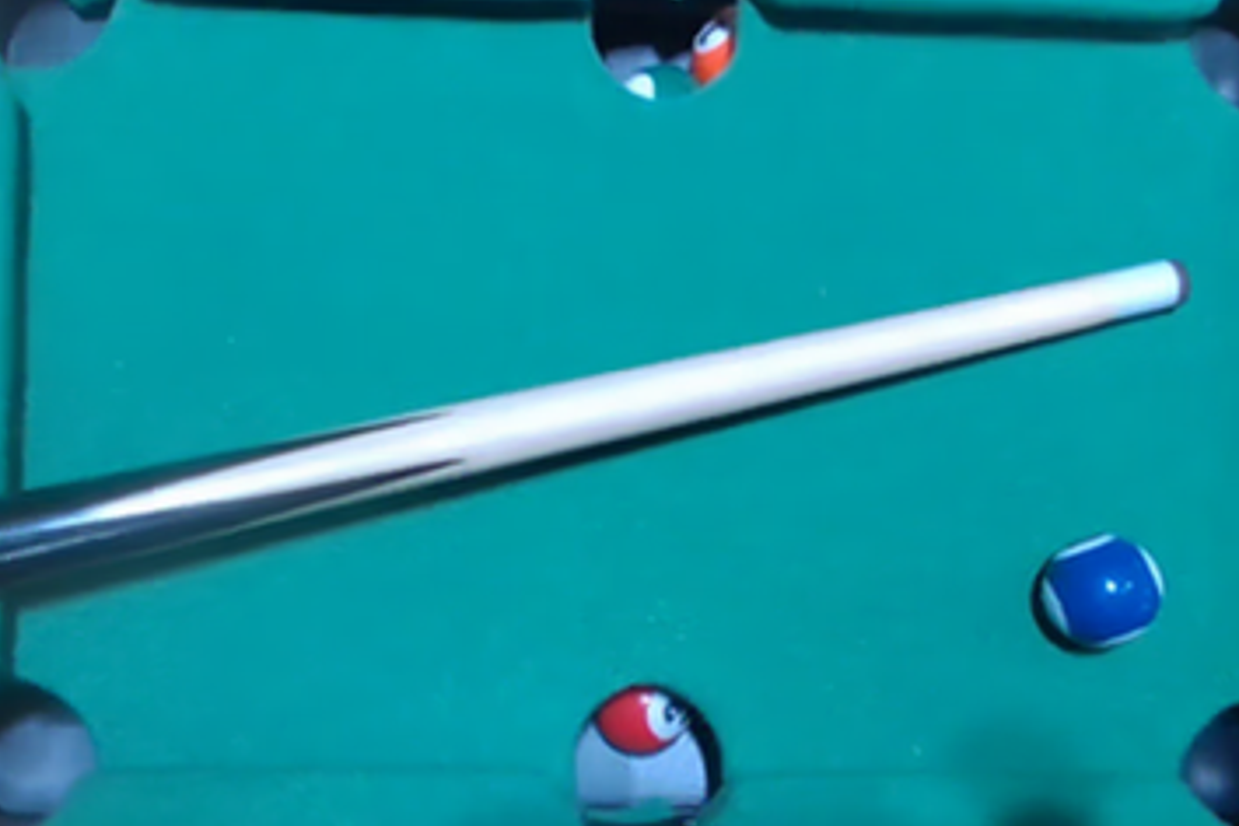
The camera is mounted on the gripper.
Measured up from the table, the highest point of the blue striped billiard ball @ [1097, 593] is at 7.7 cm.
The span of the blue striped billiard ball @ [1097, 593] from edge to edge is 2.7 cm.
